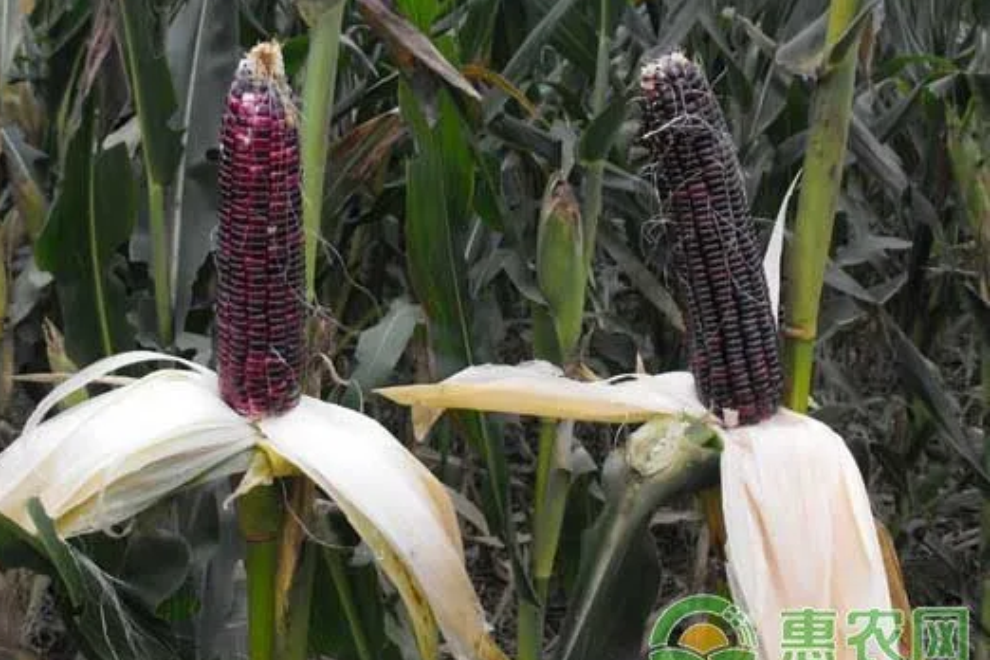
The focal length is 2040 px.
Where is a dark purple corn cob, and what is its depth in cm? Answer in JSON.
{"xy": [714, 243], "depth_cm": 104.8}
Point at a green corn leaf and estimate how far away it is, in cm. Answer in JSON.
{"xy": [448, 274], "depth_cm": 124.3}
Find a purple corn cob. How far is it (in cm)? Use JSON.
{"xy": [258, 243], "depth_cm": 99.7}
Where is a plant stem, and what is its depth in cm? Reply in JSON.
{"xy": [550, 429], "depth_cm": 131.4}
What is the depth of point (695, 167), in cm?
104.1
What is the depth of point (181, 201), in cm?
127.4
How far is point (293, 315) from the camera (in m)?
1.020
